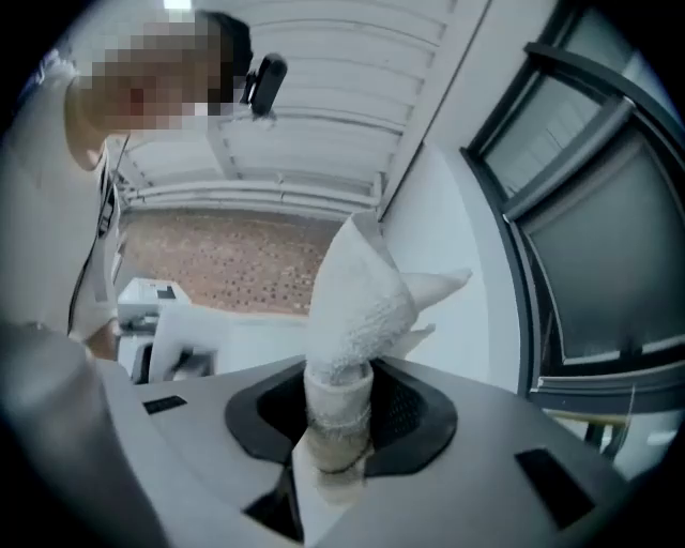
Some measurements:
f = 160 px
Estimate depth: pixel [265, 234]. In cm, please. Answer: Close to 170.8 centimetres.
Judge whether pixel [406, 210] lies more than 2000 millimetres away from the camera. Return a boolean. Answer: False
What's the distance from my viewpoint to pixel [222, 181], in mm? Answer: Around 1334 millimetres.
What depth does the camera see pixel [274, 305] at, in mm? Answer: 1482 millimetres or so.
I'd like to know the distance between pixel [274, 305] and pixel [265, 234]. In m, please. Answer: The distance is about 0.816 metres.
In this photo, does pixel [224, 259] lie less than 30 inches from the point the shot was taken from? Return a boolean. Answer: False
